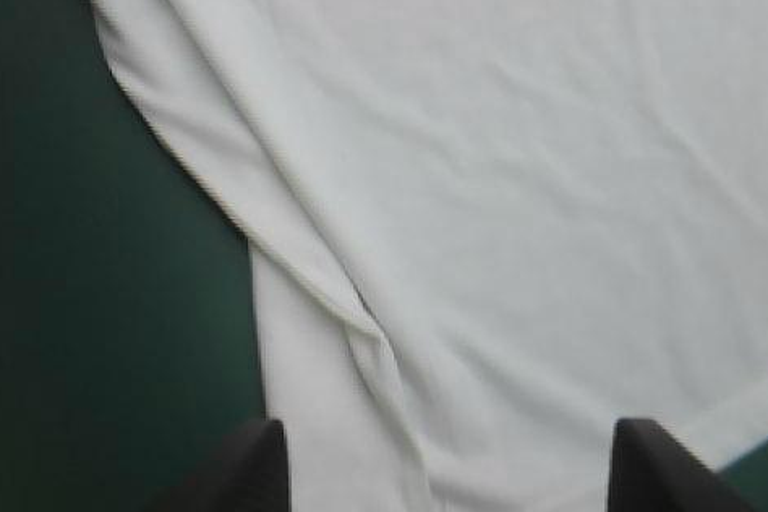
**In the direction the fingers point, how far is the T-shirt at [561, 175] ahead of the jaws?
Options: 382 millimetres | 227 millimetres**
227 millimetres

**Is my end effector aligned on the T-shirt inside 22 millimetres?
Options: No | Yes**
No

